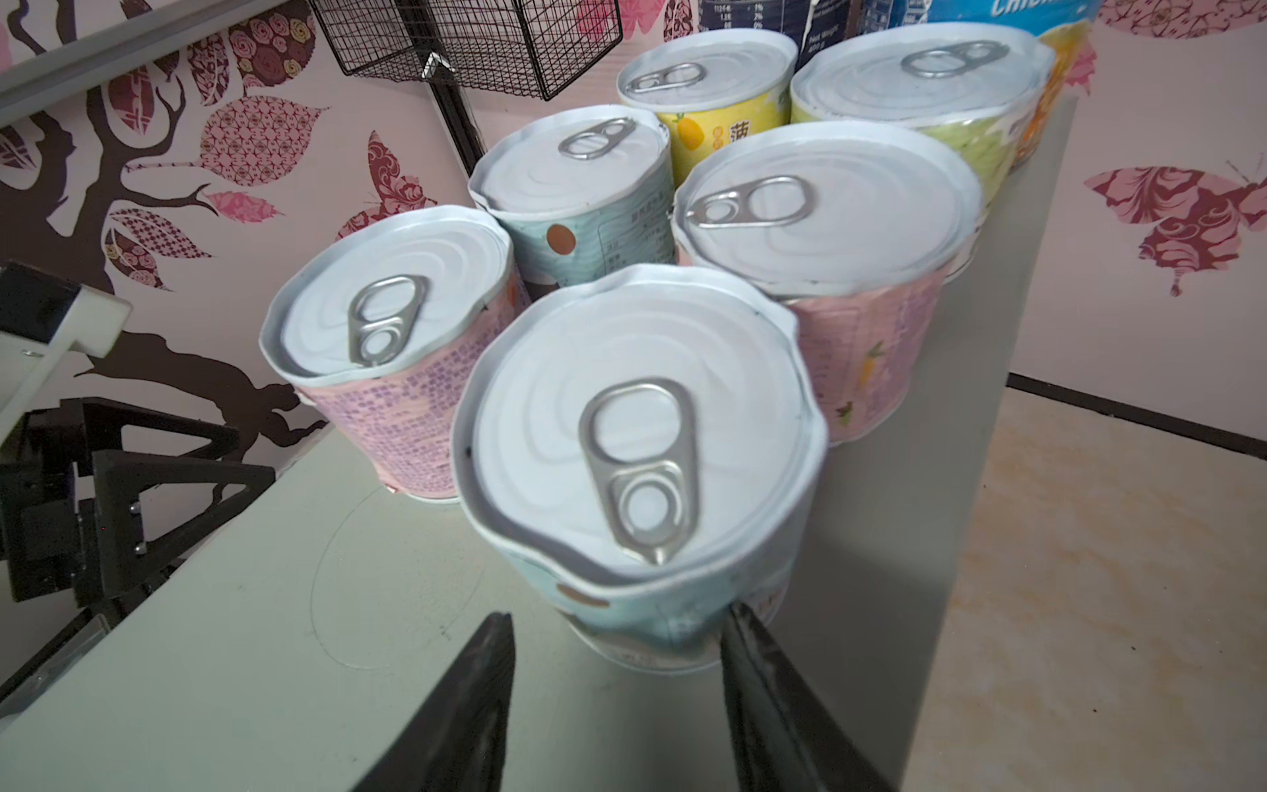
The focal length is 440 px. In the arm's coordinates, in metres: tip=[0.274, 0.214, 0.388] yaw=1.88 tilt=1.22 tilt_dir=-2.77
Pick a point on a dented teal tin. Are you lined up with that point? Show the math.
Dented teal tin: pixel (637, 439)
Spot straight below the gripper: (610, 629)
Gap right in the image: about 0.011 m
Gap up in the image: about 0.022 m
Image right, in the arm's axes = (cos(yaw), sin(yaw)) = (cos(1.88), sin(1.88)) = (-0.304, 0.953)
Image up, in the arm's axes = (-sin(yaw), cos(yaw)) = (-0.953, -0.304)
Move = gap right * image right + gap up * image up = 0.011 * (-0.304, 0.953) + 0.022 * (-0.953, -0.304) = (-0.024, 0.004) m
Target = tip + move = (0.274, 0.214) + (-0.024, 0.004) = (0.250, 0.218) m
Distance to move = sqrt((-0.024)^2 + 0.004^2) = 0.024 m
Lined up (within 0.02 m)? 0.024 >= 0.02, so no
